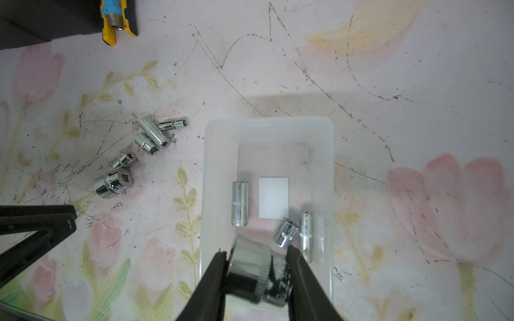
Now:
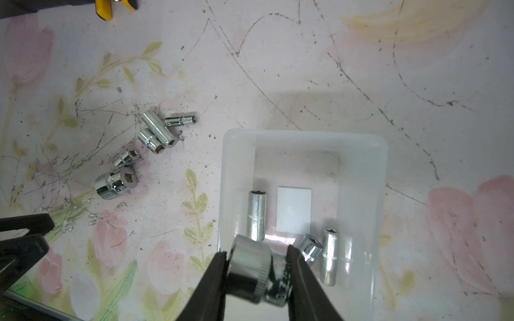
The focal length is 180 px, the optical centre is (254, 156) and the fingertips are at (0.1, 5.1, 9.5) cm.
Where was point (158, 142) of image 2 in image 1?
[152, 144]
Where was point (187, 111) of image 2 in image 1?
[179, 117]
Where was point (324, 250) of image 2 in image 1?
[300, 230]
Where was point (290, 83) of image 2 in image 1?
[265, 88]
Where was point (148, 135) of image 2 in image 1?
[143, 138]
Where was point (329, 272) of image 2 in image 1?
[306, 250]
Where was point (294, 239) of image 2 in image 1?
[274, 224]
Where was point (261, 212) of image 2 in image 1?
[243, 198]
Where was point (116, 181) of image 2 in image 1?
[114, 180]
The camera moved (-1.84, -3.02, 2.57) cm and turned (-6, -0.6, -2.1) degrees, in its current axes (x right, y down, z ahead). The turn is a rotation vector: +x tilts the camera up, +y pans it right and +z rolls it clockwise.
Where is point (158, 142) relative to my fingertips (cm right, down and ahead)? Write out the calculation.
Match in image 1: (152, 144)
Lens distortion: small
With the camera's turn undone = (152, 144) rotated by (6, 0.6, 2.1) degrees = (154, 121)
Parallax in y = 121 - 142 = -21 px
Pixels from centre = 121 - 156 = -35 px
Depth = (focal length * move down - pixels from centre * move ahead) / parallax = (180 * (-3.02) - (-35) * 2.57) / (-21) = (-543.6 - (-89.95)) / (-21) = -453.65 / (-21) = 21.6 cm
Right of the camera = (x - centre x) * depth / focal length = (158 - 254) * 21.6 / 180 = -11.5 cm
Down from the camera = (y - centre y) * depth / focal length = (142 - 156) * 21.6 / 180 = -1.7 cm
From the fingertips = (right, down, depth) - fingertips = (-11.5, -1.7, 21.6) - (0.1, 5.1, 9.5) = (-11.6, -6.8, 12.1) cm
Between the fingers? no
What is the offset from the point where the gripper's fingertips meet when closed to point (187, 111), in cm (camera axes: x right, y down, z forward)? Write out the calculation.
Match in image 1: (179, 117)
Lens distortion: small
With the camera's turn undone = (179, 117) rotated by (6, 0.6, 2.1) degrees = (181, 94)
Parallax in y = 94 - 111 = -17 px
Pixels from centre = 94 - 156 = -62 px
Depth = (focal length * move down - pixels from centre * move ahead) / parallax = (180 * (-3.02) - (-62) * 2.57) / (-17) = (-543.6 - (-159.34)) / (-17) = -384.26 / (-17) = 22.6 cm
Right of the camera: about -8.3 cm
Down from the camera: about -5.2 cm
From the fingertips = (right, down, depth) - fingertips = (-8.3, -5.2, 22.6) - (0.1, 5.1, 9.5) = (-8.4, -10.3, 13.1) cm
Between the fingers? no
